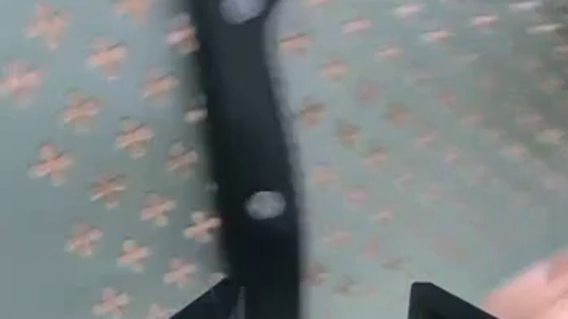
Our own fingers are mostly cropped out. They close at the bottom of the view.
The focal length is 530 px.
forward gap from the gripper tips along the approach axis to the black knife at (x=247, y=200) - 13 millimeters
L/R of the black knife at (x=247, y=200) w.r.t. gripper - Left
